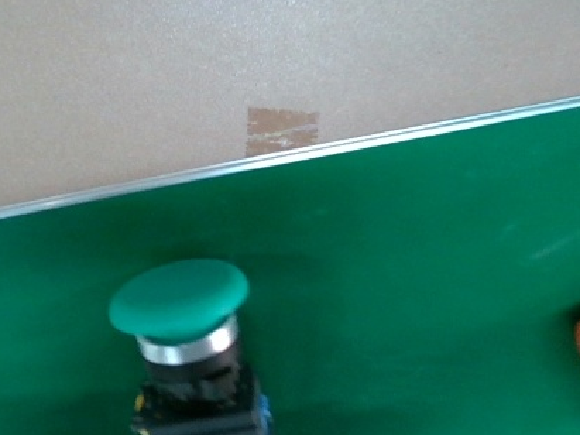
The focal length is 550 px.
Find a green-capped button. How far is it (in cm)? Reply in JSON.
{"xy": [175, 302], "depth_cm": 15.5}
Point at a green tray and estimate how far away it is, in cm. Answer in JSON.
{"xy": [422, 267], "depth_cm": 17.0}
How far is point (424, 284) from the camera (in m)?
0.171
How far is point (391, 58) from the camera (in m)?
0.219
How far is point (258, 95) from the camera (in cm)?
22.1
